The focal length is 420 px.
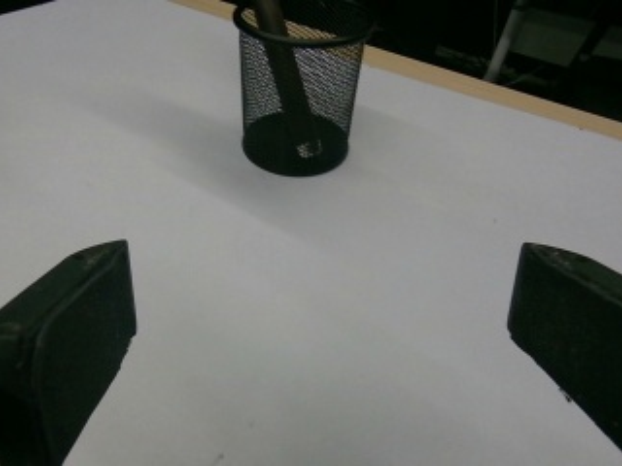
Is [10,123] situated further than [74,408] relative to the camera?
Yes

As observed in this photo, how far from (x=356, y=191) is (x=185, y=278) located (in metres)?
0.133

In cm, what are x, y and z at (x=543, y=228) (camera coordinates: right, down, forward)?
(15.3, -0.3, 28.9)

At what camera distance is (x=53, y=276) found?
0.070 meters

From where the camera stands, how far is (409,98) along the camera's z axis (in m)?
0.403

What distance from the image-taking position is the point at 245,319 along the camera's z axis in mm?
219

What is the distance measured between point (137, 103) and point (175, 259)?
0.618ft

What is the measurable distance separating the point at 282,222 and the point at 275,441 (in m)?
0.133

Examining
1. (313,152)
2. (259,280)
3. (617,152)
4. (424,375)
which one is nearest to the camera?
(424,375)

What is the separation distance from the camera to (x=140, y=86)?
0.380m

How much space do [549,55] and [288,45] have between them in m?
1.596

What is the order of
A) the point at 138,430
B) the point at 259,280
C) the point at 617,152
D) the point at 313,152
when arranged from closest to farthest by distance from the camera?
the point at 138,430, the point at 259,280, the point at 313,152, the point at 617,152

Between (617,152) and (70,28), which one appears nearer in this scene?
(617,152)

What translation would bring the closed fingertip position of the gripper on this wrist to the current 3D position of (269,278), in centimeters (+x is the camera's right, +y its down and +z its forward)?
(-2.5, 1.9, 12.6)

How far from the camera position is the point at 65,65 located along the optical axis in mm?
399

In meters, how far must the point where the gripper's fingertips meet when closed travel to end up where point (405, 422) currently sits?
0.117

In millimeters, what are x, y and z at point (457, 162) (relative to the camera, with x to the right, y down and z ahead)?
(113, -55, 334)

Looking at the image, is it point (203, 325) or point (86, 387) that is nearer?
point (86, 387)

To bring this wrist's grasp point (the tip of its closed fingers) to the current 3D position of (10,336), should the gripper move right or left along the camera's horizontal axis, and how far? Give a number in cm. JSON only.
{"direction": "left", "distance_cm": 4.2}

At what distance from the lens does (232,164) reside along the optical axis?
310 mm

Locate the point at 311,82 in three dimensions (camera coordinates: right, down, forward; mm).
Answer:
(0, -92, 257)

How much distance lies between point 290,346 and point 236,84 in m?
0.279

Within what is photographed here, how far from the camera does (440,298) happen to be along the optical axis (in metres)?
0.240

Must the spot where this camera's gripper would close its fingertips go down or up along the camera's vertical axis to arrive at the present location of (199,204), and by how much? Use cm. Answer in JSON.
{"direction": "up", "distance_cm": 2.5}

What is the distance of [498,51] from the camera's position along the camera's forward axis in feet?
5.051

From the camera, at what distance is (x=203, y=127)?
341mm
